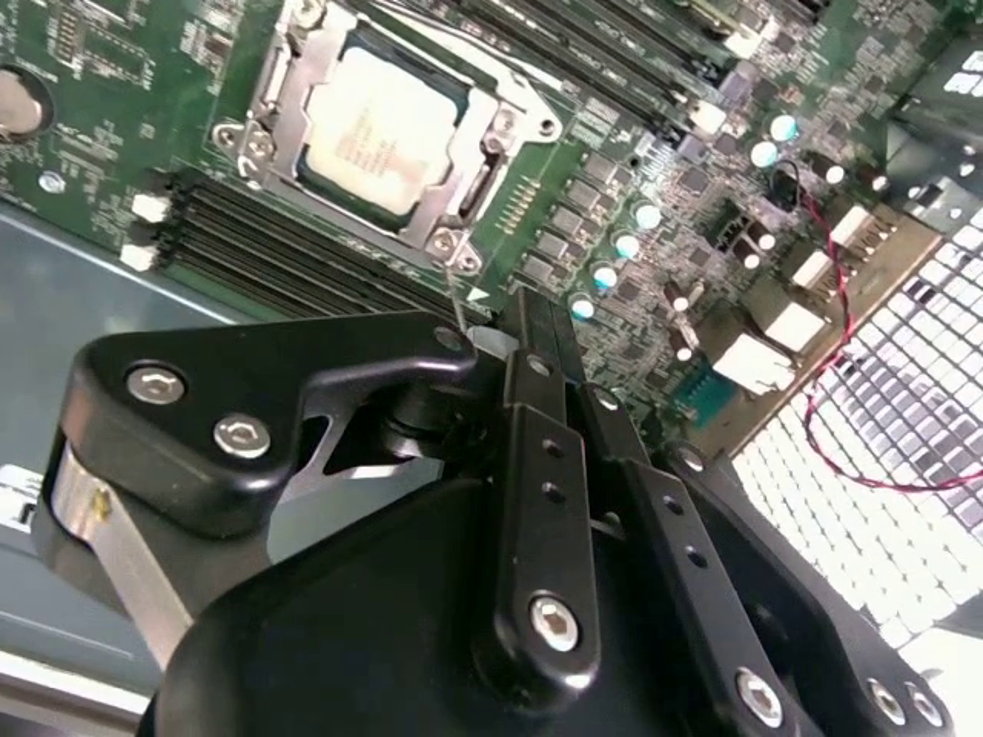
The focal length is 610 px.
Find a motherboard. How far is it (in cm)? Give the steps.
Location: (304, 157)
Edge pixels: (42, 218), (896, 218)
Size in pixels = 896 - 42 = 854 px
Actual size ≈ 30.4 cm
Distance = focal length × actual size / size in pixels = 610 × 30.4 / 854 = 21.7 cm
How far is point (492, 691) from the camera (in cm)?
6.0
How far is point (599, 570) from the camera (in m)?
0.082
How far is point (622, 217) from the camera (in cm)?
21.6
